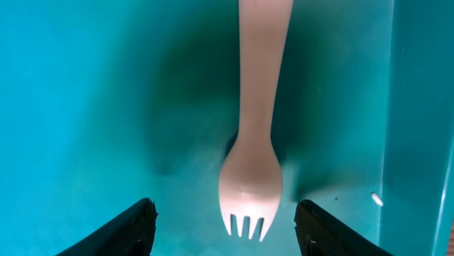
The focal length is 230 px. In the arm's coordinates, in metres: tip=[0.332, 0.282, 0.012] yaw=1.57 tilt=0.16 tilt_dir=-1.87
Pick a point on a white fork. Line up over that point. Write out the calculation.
White fork: pixel (251, 175)
Spot straight below the gripper: (225, 206)
Gap right in the picture: about 0.010 m
Gap up in the picture: about 0.016 m
Picture right, in the arm's axes = (cos(yaw), sin(yaw)) = (cos(1.57), sin(1.57)) = (0.001, 1.000)
Picture up, in the arm's axes = (-sin(yaw), cos(yaw)) = (-1.000, 0.001)
Move = gap right * picture right + gap up * picture up = 0.010 * (0.001, 1.000) + 0.016 * (-1.000, 0.001) = (-0.016, 0.010) m
Target = tip + move = (0.332, 0.282) + (-0.016, 0.010) = (0.316, 0.292) m
Length of the move = sqrt((-0.016)^2 + 0.010^2) = 0.019 m
Already lined up (within 0.02 m)? 0.019 < 0.02, so yes
